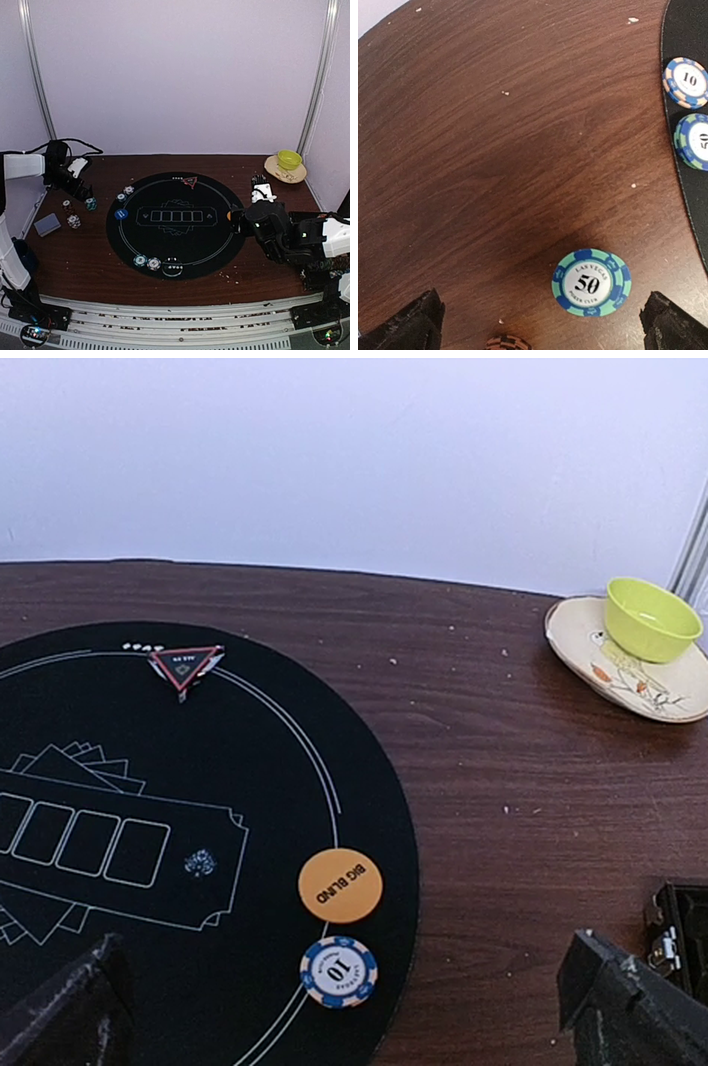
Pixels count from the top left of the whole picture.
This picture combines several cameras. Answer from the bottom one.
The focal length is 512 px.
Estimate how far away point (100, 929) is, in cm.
25.0
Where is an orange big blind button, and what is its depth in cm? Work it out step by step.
Pixel: (341, 886)
Endpoints: (298, 886), (383, 886)
Size in the image = 383 - 298 = 85 px
Actual size ≈ 4.9 cm
Distance from the camera = focal length · actual size / size in the image = 512 · 4.9 / 85 = 29.5 cm
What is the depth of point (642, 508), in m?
0.497
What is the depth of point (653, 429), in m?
0.436
